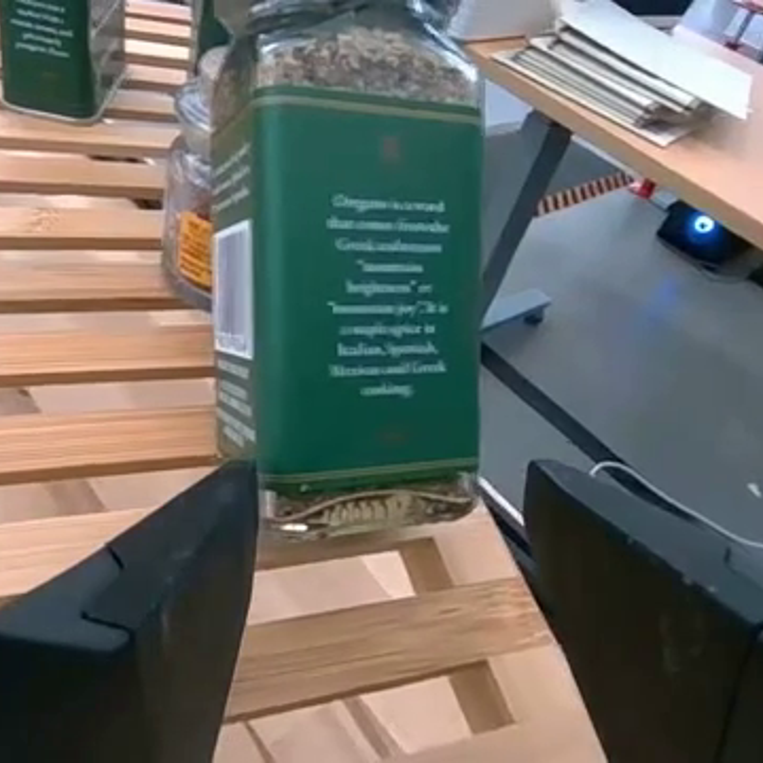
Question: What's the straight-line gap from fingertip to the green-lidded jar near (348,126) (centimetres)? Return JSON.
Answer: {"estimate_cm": 6}

